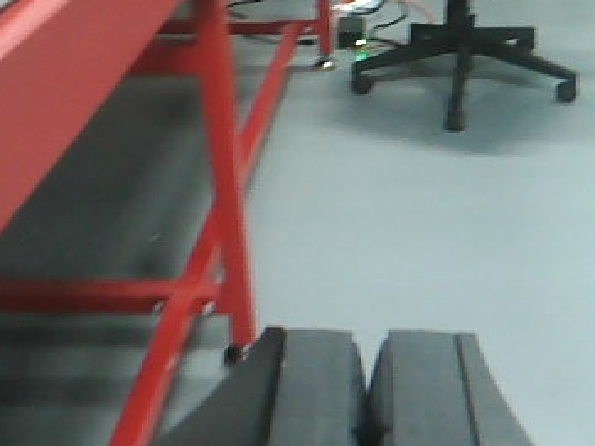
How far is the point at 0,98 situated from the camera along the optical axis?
19.63 inches

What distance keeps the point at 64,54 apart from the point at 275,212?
127.2 centimetres

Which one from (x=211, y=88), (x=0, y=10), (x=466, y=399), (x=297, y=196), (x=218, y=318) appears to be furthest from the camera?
(x=297, y=196)

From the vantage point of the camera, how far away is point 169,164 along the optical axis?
81.23 inches

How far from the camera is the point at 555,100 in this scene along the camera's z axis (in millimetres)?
2284

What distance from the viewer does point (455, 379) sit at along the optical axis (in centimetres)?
11.0

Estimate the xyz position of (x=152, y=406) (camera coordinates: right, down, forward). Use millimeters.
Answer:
(-205, 262, 1213)

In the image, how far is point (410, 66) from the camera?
254.5 centimetres

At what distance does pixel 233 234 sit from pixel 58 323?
0.460 meters

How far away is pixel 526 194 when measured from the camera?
186.1cm

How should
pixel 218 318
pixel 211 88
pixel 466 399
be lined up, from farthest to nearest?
pixel 218 318 → pixel 211 88 → pixel 466 399

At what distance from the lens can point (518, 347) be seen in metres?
1.431

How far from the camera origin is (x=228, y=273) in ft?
4.377

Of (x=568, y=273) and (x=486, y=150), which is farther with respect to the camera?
(x=486, y=150)

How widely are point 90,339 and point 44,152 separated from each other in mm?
999

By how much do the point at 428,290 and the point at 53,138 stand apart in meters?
1.098

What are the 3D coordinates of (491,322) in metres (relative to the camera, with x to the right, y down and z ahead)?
(0.350, 0.180, 1.489)

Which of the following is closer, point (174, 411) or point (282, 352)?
point (282, 352)

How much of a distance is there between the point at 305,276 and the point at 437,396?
5.044ft

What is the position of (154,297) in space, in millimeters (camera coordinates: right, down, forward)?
(-231, 120, 1373)

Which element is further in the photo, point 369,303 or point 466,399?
point 369,303

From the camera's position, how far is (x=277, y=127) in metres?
2.227
